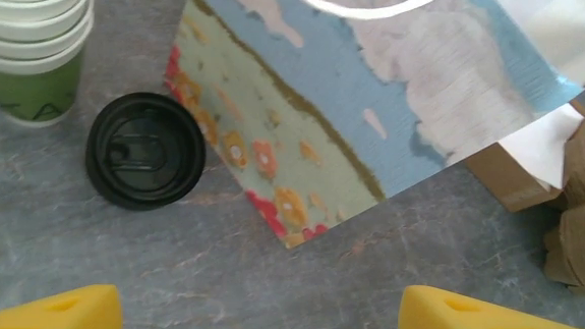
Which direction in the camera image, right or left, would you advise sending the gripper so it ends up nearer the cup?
left

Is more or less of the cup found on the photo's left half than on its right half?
more

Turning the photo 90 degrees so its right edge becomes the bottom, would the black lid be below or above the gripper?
above

